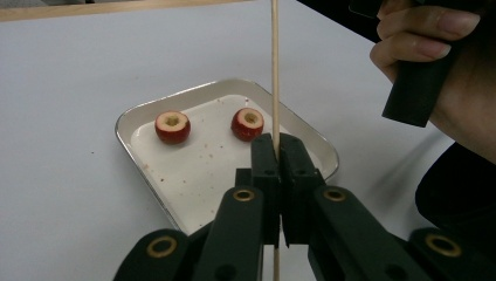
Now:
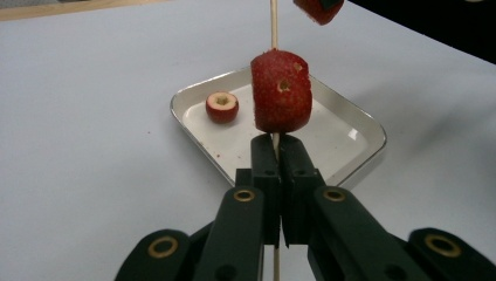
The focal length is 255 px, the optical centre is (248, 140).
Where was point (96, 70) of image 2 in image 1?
[43, 83]
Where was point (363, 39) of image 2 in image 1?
[331, 57]
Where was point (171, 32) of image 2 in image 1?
[133, 44]
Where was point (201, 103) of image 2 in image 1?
[153, 122]
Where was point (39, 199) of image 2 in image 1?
out of view
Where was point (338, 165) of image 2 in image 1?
hidden
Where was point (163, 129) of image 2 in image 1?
[107, 150]
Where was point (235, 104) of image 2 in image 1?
[185, 125]
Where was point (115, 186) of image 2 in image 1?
[41, 215]
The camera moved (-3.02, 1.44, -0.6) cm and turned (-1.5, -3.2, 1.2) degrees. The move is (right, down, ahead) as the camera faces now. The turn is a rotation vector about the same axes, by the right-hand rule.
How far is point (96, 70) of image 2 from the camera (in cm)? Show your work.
Same point in image 1: (43, 83)
Lens distortion: small
Without the rotation = (43, 83) rotated by (1.5, 3.2, -1.2) degrees = (63, 83)
Parallax in x = 63 - 96 = -33 px
Pixels from centre = 63 - 248 = -185 px
Depth = (focal length * move right - pixels from centre * move ahead) / parallax = (255 * (-3.02) - (-185) * (-0.6)) / (-33) = (-770.1 - 111) / (-33) = -881.1 / (-33) = 26.7 cm
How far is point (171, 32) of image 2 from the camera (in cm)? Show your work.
Same point in image 1: (133, 44)
Lens distortion: small
Without the rotation = (133, 44) rotated by (1.5, 3.2, -1.2) degrees = (147, 41)
Parallax in x = 147 - 171 = -24 px
Pixels from centre = 147 - 248 = -101 px
Depth = (focal length * move right - pixels from centre * move ahead) / parallax = (255 * (-3.02) - (-101) * (-0.6)) / (-24) = (-770.1 - 60.6) / (-24) = -830.7 / (-24) = 34.6 cm
